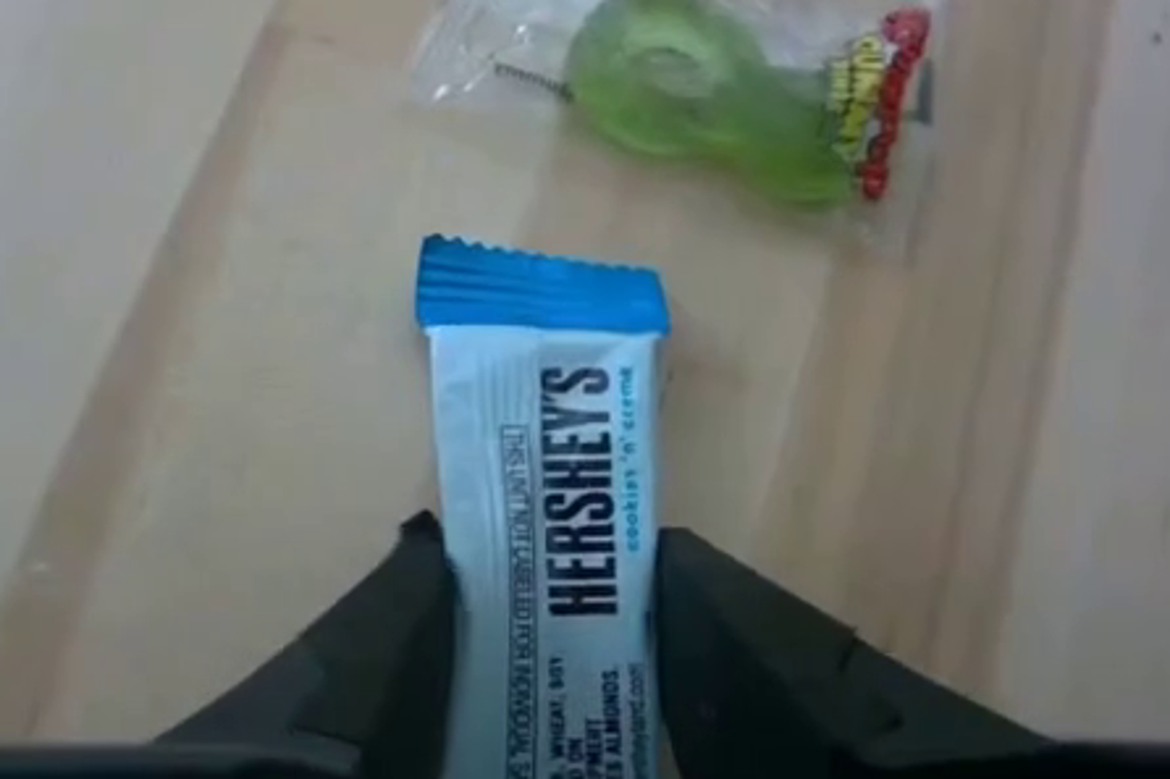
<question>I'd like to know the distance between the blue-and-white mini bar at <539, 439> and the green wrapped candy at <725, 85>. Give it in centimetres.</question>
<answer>5.6 centimetres</answer>
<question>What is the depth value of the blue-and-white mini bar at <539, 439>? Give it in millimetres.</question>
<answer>93 millimetres</answer>
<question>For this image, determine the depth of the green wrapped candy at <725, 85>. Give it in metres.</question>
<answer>0.111 metres</answer>
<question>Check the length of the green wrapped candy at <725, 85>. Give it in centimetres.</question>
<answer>4.0 centimetres</answer>
